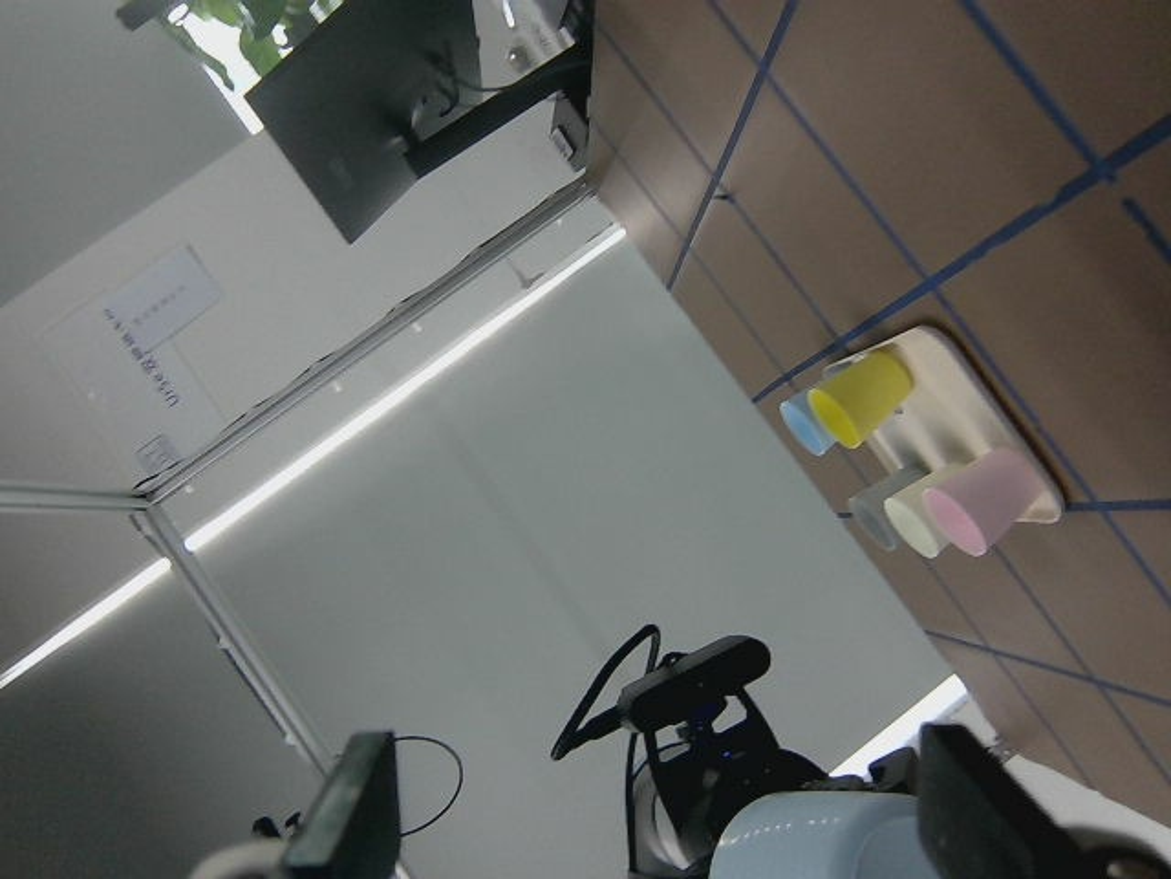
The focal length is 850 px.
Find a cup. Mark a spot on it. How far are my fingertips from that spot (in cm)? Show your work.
Where the fingertips would meet: pixel (651, 746), depth ~ 16.0 cm
Cup: pixel (977, 504), depth ~ 75.9 cm
Ahead = object depth - fingertip depth = 75.9 - 16.0 = 59.9 cm
Right of the fingertips ~ 33.5 cm
Down from the fingertips ~ 0.0 cm
Straight-line distance = sqrt(ahead**2 + right**2 + down**2) = sqrt(59.9**2 + 33.5**2 + 0.0**2) = 68.6 cm
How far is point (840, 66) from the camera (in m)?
0.652
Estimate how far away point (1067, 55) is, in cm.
47.0
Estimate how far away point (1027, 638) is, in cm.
106.0
